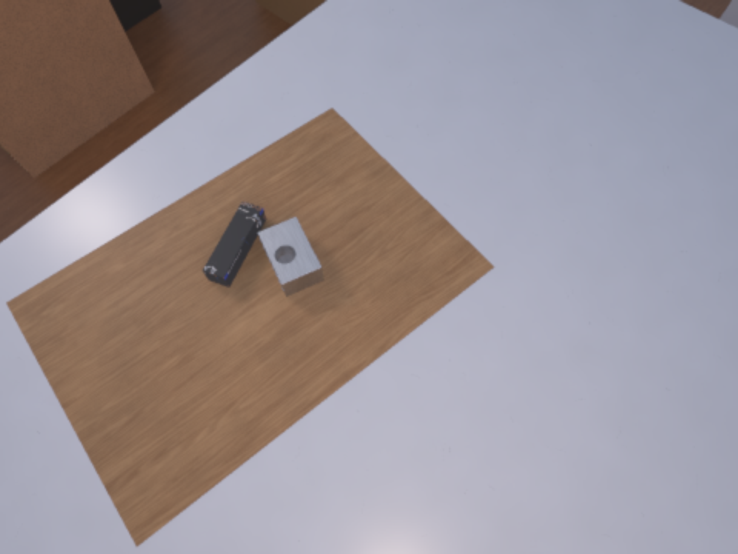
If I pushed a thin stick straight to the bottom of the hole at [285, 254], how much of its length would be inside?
2.2 cm
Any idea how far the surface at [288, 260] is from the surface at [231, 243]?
7.2 cm
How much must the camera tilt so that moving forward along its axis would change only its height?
26 degrees
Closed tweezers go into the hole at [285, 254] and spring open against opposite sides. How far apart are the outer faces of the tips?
2.5 cm
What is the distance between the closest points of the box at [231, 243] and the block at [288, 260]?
1.4 cm
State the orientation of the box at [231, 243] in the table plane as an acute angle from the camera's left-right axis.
69 degrees
